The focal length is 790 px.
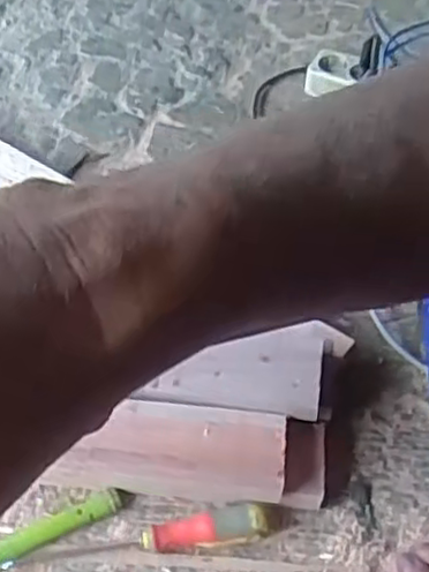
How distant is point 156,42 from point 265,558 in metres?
0.764

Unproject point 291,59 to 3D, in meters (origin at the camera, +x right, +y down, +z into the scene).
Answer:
(0.107, -0.324, 1.160)

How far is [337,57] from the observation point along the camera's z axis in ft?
3.609

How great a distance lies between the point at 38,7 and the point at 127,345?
3.844 ft

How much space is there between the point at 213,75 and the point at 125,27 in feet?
0.548

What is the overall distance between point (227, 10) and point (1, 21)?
34.0cm

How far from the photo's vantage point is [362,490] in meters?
0.727

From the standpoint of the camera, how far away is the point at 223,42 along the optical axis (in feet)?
3.860

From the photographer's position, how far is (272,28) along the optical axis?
1.203 meters

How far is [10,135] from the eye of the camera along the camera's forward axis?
1025 millimetres

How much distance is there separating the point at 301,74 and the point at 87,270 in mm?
1022

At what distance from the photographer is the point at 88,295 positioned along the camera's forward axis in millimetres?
148

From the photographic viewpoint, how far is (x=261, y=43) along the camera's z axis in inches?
46.94

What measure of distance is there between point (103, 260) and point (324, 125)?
9.1cm

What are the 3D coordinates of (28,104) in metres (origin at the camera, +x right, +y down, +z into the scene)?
(-0.255, -0.247, 1.061)

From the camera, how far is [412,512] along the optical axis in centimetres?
72.2

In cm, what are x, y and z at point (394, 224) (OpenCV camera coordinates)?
(4.7, -1.6, 21.5)

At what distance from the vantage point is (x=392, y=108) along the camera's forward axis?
23.0 centimetres
